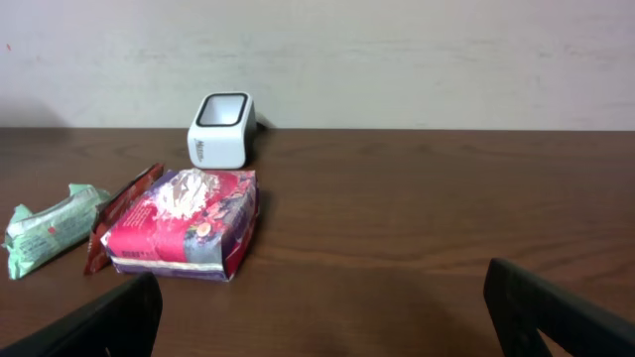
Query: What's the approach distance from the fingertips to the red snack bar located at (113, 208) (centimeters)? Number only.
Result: 24.6
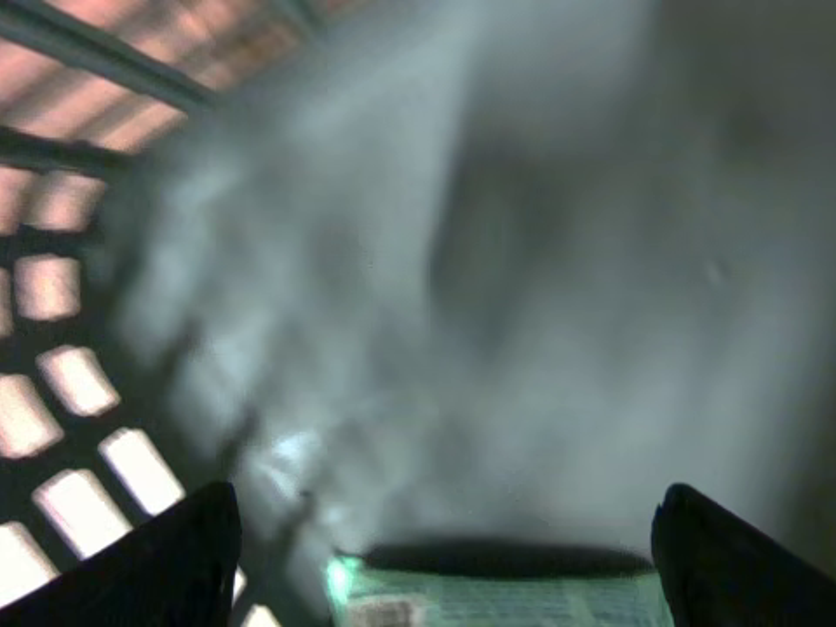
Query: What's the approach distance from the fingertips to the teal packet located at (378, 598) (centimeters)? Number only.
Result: 5.4
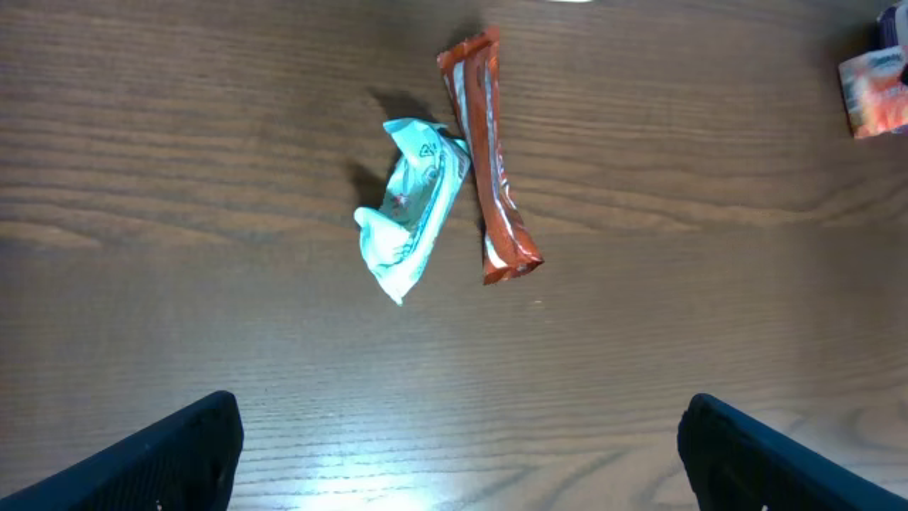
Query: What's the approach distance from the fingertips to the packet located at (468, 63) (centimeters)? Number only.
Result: 27.2
